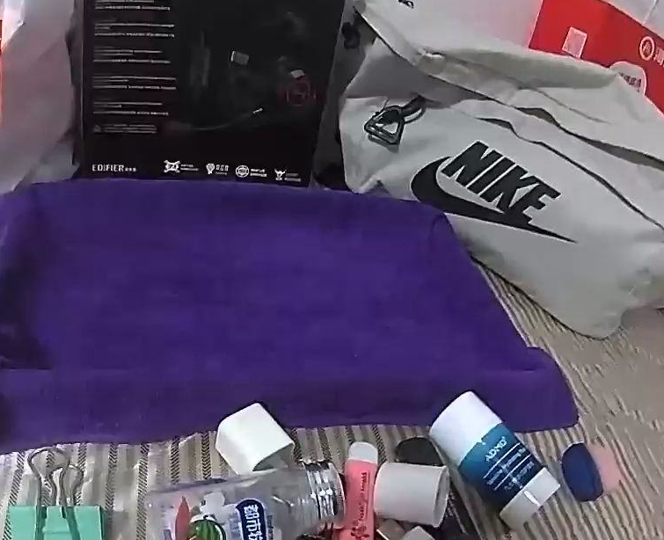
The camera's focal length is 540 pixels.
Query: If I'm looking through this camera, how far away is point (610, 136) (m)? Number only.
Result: 0.404
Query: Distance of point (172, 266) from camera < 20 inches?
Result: yes
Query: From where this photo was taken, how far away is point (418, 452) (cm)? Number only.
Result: 27.9
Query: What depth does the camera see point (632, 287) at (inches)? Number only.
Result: 15.9
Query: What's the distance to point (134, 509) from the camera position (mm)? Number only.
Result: 217
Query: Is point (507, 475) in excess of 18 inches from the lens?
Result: no
